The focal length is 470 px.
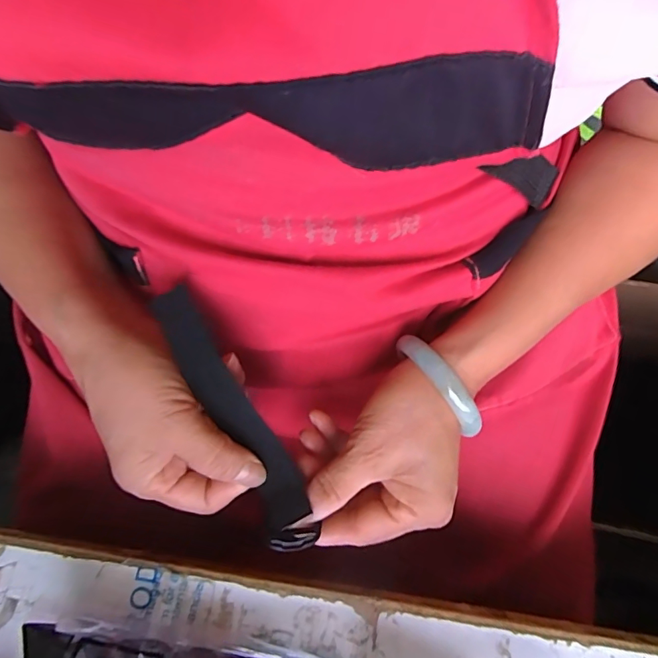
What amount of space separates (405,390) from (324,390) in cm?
10.0

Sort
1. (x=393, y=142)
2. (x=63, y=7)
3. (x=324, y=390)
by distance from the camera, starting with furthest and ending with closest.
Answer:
(x=324, y=390)
(x=393, y=142)
(x=63, y=7)

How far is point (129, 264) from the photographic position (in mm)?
285

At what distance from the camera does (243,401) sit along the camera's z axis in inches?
10.30

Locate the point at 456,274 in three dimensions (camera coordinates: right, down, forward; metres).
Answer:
(0.073, -0.031, 0.268)

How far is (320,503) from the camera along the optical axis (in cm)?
25.7

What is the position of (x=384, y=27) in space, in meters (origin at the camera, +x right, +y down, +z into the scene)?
(0.018, -0.099, 0.152)

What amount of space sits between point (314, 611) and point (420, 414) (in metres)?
0.133

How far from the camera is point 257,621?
0.896 ft

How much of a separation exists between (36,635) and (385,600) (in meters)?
0.186

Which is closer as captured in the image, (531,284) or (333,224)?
(333,224)

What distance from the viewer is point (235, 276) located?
0.843 ft

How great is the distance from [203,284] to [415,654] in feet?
0.783

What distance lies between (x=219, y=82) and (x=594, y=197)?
0.227 metres

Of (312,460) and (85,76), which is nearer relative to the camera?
(85,76)

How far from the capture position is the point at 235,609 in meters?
0.275

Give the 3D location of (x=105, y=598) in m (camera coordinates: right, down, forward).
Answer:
(-0.130, 0.158, 0.279)

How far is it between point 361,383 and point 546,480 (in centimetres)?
15.1

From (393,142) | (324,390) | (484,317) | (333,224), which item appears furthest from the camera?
(324,390)

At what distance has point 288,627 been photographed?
0.271 m

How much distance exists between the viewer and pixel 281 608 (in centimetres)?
27.4

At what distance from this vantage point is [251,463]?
0.847 ft

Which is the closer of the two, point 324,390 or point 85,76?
point 85,76
